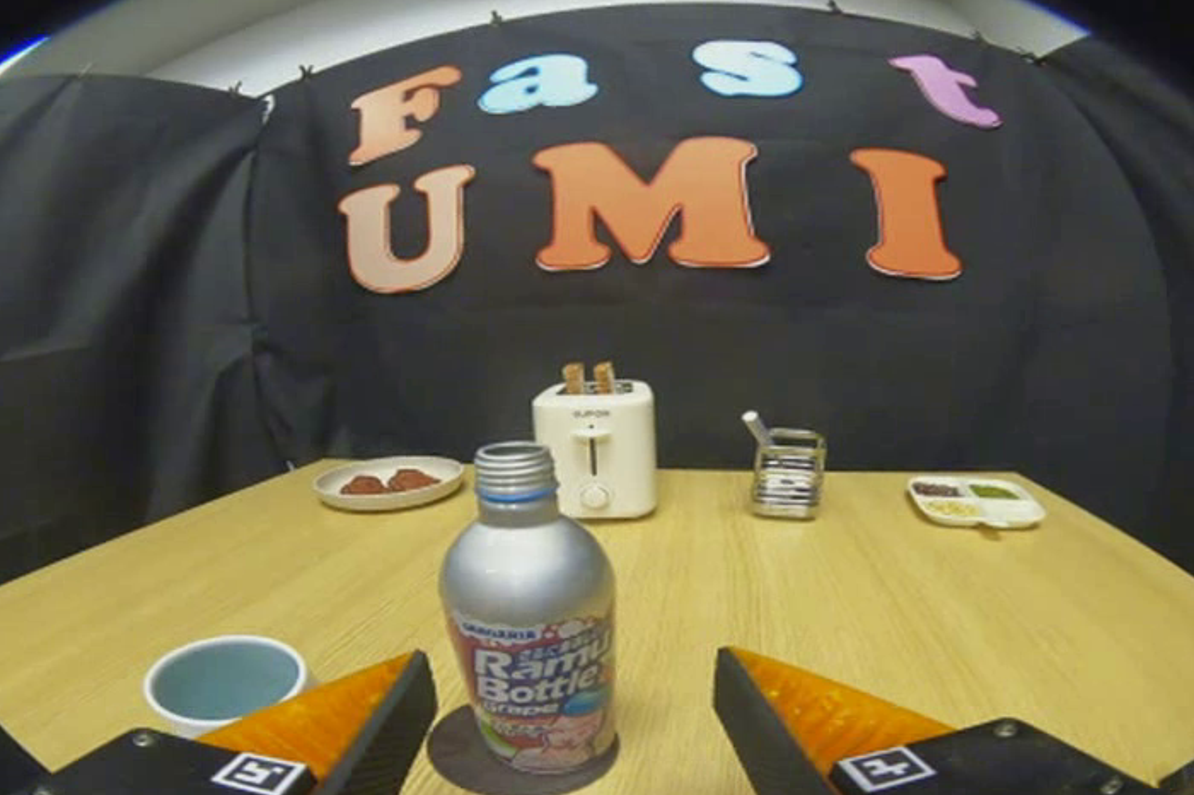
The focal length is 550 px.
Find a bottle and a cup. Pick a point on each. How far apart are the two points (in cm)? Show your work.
Bottle: at (527, 609), depth ≈ 19.8 cm
Cup: at (224, 683), depth ≈ 20.9 cm
Offset across the image ≈ 16.4 cm
Depth offset = 20.9 - 19.8 = 1.1 cm
Total distance = sqrt(offset across the image^2 + depth offset^2) = sqrt(16.4^2 + 1.1^2) = 16.4 cm
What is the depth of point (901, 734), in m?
0.084
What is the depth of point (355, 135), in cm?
92.3
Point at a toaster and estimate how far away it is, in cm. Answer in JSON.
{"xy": [596, 447], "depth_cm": 65.9}
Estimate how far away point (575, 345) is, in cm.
88.5
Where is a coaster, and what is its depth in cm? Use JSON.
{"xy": [473, 768], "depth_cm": 24.7}
